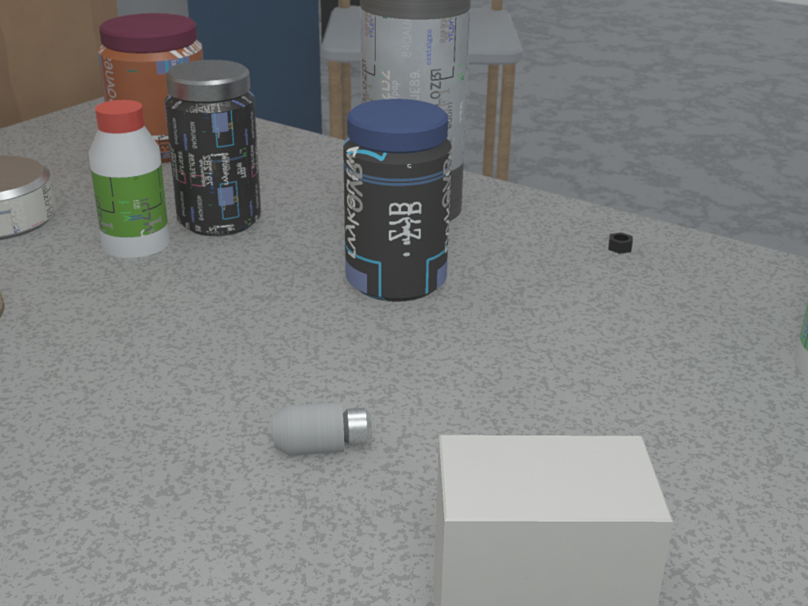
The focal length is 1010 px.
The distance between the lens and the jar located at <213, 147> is 67.8 cm.
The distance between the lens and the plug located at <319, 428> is 48.4 cm.
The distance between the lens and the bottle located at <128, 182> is 65.9 cm.
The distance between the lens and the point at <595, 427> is 52.0 cm.
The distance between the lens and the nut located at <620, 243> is 69.5 cm.
